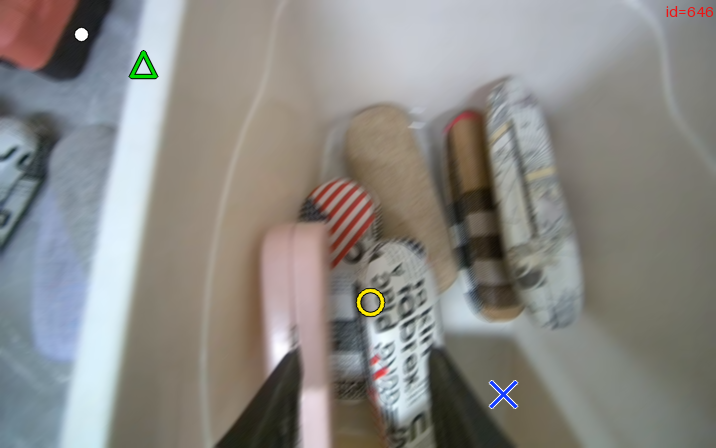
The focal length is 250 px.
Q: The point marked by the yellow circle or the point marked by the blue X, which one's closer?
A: The point marked by the yellow circle
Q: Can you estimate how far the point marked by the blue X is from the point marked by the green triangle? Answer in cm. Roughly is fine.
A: Roughly 30 centimetres
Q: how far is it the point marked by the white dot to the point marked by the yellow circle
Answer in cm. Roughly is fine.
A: Roughly 38 centimetres
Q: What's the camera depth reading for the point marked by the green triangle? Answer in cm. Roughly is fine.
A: Roughly 7 centimetres
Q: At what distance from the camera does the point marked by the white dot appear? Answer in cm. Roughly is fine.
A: Roughly 26 centimetres
